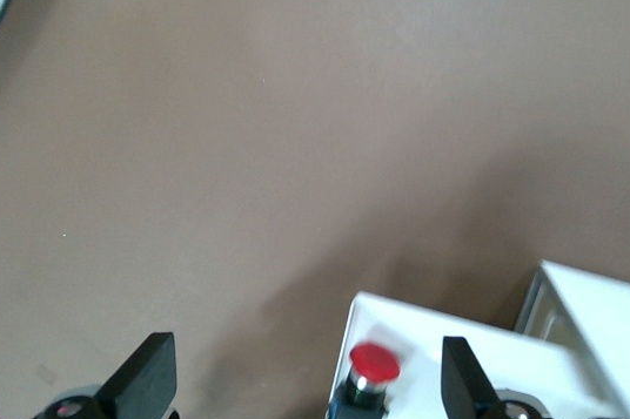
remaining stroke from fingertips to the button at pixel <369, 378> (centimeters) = 14
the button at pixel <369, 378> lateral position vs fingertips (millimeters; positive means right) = 31
